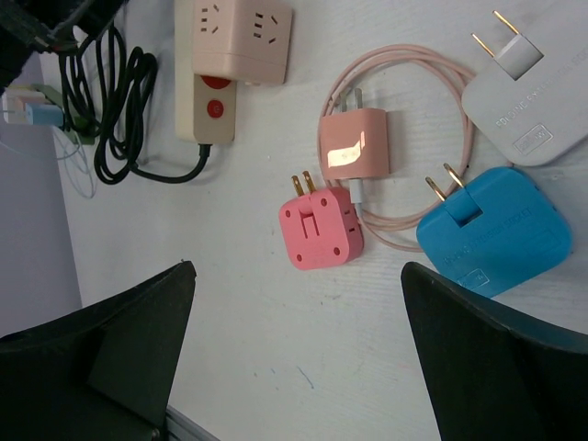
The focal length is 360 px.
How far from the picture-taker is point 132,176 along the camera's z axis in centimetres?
50.7

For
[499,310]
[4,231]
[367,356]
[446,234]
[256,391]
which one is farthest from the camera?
[4,231]

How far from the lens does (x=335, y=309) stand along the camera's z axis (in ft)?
0.950

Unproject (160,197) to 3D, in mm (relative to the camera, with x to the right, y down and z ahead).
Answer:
(-180, -37, 460)

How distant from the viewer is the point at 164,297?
117mm

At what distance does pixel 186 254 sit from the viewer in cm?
43.7

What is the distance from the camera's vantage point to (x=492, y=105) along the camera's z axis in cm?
17.6

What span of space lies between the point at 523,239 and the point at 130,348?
17.6 cm

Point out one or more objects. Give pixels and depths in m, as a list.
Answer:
- pink cube plug (320, 227): 0.264 m
- blue adapter (496, 230): 0.183 m
- pink charger (354, 142): 0.224 m
- grey-white adapter (528, 92): 0.166 m

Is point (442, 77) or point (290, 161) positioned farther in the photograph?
point (290, 161)

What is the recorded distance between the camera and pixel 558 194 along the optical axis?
179 mm

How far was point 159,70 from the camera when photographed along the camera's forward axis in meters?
0.417

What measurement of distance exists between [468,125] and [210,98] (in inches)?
8.40

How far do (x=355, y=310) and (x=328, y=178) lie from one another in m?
0.105

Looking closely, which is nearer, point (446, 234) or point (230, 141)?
point (446, 234)

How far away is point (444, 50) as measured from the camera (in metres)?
0.205

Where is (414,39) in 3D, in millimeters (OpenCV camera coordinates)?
(68, -113, 215)

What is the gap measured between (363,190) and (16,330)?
811 millimetres
